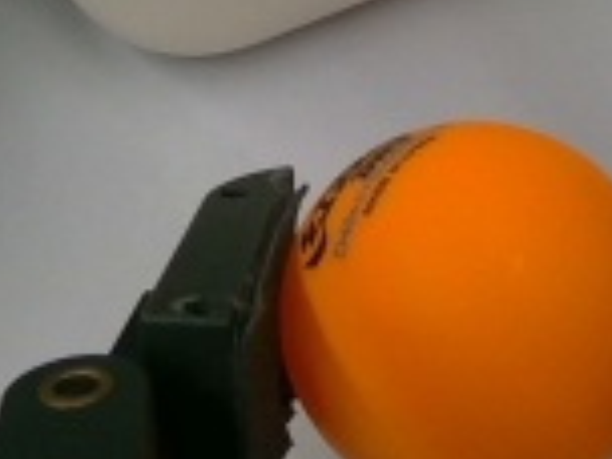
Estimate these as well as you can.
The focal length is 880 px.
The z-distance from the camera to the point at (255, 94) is 19.4 centimeters.
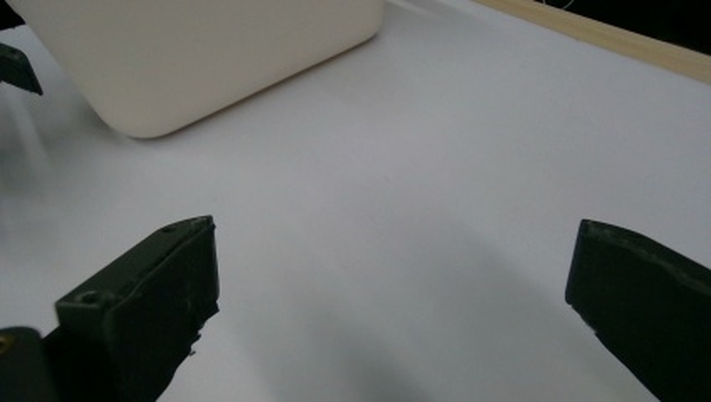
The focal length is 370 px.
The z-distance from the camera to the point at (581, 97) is 26.6 centimeters.
